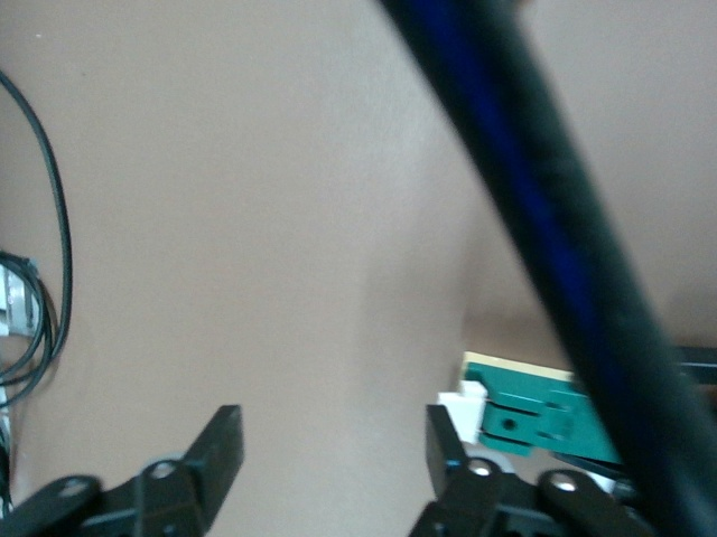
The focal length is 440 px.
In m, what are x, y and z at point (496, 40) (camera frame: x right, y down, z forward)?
(0.075, -0.127, 0.238)

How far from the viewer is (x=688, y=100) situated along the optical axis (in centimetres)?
23.7

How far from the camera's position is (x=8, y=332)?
0.39 metres

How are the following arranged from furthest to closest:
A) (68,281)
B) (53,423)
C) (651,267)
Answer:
1. (53,423)
2. (68,281)
3. (651,267)

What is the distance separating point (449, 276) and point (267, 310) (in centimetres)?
13.9

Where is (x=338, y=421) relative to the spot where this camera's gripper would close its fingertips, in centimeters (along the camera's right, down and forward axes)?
(-0.7, 5.9, 17.7)

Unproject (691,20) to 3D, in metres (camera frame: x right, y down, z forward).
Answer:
(0.175, -0.132, 0.228)

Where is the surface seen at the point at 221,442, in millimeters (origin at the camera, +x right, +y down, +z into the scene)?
(-44, 54, 134)

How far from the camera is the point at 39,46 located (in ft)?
1.05

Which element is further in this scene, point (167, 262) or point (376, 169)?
point (167, 262)

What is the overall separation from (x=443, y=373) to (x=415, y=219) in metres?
0.11

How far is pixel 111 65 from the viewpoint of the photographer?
0.31 meters

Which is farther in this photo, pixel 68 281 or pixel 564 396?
pixel 68 281

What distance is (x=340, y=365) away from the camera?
0.33 meters

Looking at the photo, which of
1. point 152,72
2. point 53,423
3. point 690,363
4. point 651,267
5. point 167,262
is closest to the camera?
point 690,363

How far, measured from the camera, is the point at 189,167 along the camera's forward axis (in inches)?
12.47

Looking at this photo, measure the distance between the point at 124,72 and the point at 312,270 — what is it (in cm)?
19.7

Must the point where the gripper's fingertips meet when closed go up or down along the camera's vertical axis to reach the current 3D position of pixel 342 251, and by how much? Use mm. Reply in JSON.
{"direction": "up", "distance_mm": 73}

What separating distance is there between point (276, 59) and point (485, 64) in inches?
5.32

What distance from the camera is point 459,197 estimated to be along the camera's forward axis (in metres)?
0.28

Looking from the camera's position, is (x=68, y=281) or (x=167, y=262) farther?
(x=68, y=281)

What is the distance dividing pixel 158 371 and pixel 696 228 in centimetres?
40.4

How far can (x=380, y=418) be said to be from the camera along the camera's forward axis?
0.33 metres

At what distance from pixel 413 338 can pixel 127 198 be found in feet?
0.80

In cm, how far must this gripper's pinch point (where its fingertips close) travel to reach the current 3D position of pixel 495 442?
14.5

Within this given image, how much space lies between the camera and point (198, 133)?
30.9 centimetres

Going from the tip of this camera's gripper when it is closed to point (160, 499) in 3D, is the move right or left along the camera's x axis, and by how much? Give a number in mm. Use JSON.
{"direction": "left", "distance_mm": 36}
